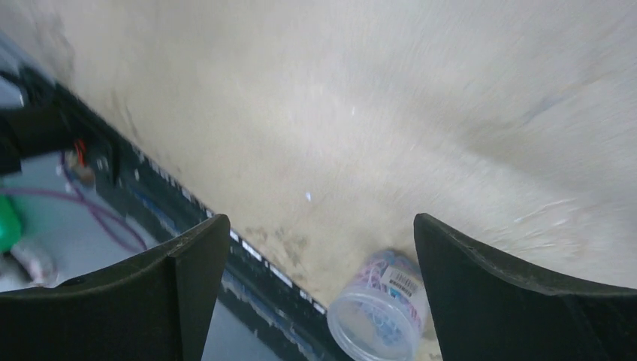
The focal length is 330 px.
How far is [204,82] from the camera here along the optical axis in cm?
27.3

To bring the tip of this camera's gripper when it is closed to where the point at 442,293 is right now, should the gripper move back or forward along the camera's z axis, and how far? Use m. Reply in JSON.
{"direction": "back", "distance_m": 0.036}

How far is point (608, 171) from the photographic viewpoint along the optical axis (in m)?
0.154

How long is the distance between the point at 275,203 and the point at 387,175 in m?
0.111

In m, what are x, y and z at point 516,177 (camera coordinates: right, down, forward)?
(0.104, -0.004, 0.176)

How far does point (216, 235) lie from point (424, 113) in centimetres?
13.2

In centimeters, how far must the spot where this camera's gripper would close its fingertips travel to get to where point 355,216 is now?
9.7

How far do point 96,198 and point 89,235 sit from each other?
0.350 ft

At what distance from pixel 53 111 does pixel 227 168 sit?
0.877ft

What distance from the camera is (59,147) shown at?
1.301 ft

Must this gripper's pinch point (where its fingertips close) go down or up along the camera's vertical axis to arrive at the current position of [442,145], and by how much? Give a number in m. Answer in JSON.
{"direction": "up", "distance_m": 0.039}

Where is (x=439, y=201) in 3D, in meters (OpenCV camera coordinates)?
(0.072, 0.009, 0.204)

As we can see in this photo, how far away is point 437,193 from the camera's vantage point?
0.665ft

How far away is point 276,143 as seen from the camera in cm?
25.7

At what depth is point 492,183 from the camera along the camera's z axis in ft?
0.602

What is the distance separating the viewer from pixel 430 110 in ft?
0.610

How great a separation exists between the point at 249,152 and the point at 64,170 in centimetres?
38.9

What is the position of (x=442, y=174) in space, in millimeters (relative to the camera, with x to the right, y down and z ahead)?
(71, -7, 196)

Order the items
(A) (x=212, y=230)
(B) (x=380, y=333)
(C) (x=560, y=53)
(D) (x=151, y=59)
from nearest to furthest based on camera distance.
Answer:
(A) (x=212, y=230) < (C) (x=560, y=53) < (B) (x=380, y=333) < (D) (x=151, y=59)

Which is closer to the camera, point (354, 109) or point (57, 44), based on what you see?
point (354, 109)

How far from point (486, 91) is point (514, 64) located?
0.056 ft

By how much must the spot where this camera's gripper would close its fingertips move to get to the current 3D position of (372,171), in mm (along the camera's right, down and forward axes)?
(34, -25, 71)

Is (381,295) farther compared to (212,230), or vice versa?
(381,295)

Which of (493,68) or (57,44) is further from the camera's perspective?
(57,44)

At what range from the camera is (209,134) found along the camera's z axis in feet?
0.966

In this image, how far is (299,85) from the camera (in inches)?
8.88

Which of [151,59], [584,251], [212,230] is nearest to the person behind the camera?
[212,230]
